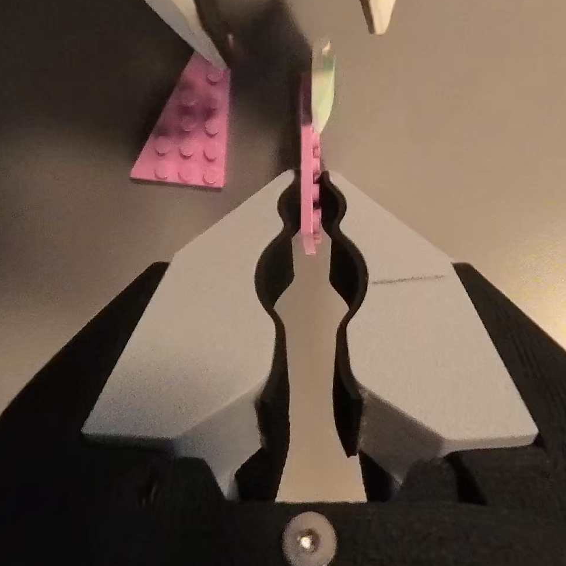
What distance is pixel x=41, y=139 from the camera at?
15.9 centimetres
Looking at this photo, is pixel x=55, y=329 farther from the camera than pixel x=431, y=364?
yes
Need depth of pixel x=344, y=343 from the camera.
8.0 centimetres
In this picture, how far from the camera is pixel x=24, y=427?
7.2 centimetres
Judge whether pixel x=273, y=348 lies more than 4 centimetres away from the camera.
yes
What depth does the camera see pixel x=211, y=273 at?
9.6 centimetres
